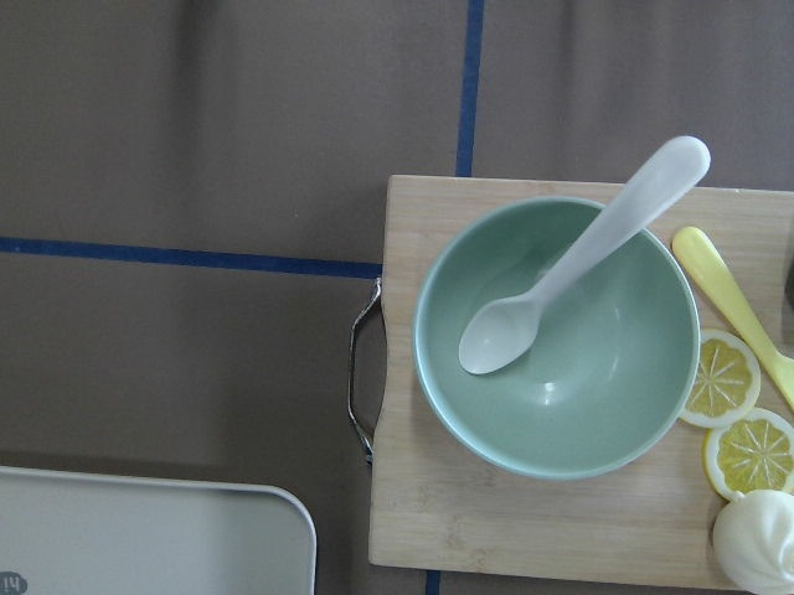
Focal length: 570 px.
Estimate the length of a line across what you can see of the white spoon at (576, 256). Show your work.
True size ≈ 16.3 cm
Edge pixels: (464, 368), (697, 138)
Size in pixels = √((697 − 464)² + (368 − 138)²) = 327 px
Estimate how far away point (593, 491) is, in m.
0.348
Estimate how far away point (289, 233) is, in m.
0.373
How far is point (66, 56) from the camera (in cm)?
38.1
